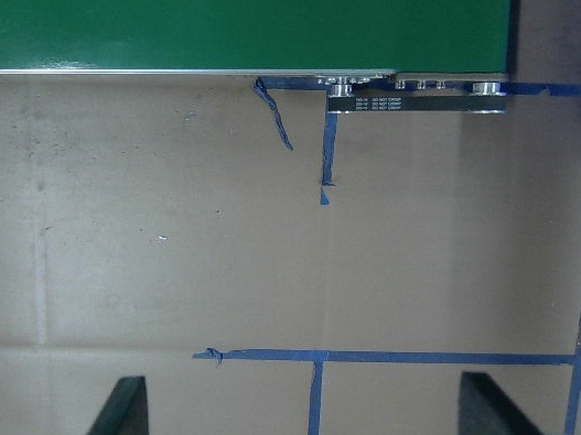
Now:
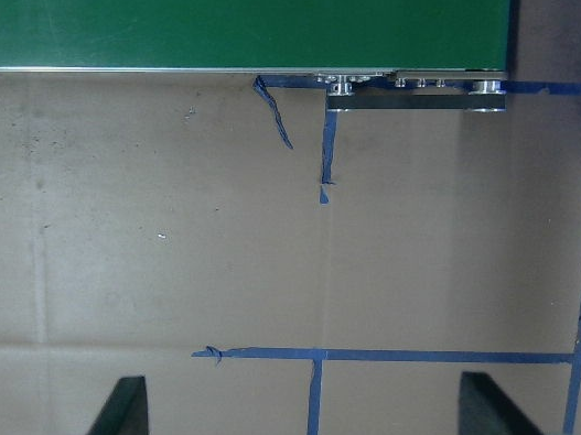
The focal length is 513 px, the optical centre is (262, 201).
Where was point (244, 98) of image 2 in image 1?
[244, 100]
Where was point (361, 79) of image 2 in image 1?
[361, 81]
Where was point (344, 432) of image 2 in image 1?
[345, 433]
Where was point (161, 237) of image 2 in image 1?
[162, 239]
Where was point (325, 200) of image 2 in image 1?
[326, 202]
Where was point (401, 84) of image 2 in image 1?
[402, 86]
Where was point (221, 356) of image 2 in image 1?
[221, 357]
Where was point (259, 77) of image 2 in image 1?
[259, 79]
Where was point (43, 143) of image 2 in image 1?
[44, 145]
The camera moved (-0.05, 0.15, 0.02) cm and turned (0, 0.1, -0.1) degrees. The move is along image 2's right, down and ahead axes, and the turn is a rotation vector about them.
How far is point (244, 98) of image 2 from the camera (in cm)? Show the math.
In image 1: (244, 100)
Lens distortion: small
Without the rotation = (244, 100) rotated by (0, -0.1, 0.1) degrees = (243, 100)
Shift in y = 100 − 98 = 2 px, too small to triangulate
Estimated depth ≈ 42.7 cm
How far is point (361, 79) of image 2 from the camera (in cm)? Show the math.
In image 1: (361, 81)
Lens distortion: small
Without the rotation = (361, 81) rotated by (0, -0.1, 0.1) degrees = (360, 81)
Shift in y = 81 − 79 = 2 px, too small to triangulate
Estimated depth ≈ 36.4 cm
